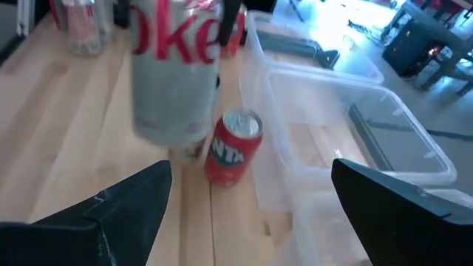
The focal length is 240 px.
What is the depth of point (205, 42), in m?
0.157
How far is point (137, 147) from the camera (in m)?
0.386
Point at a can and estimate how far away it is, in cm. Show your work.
Location: (237, 137)
Endpoints: (211, 141), (253, 154)
Apparent span = sqrt((253 - 211)**2 + (154 - 141)**2) = 44 px
True span ~ 5.8 cm
Depth = focal length * true span / apparent span = 240 * 5.8 / 44 = 31.6 cm
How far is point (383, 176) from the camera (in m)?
0.084
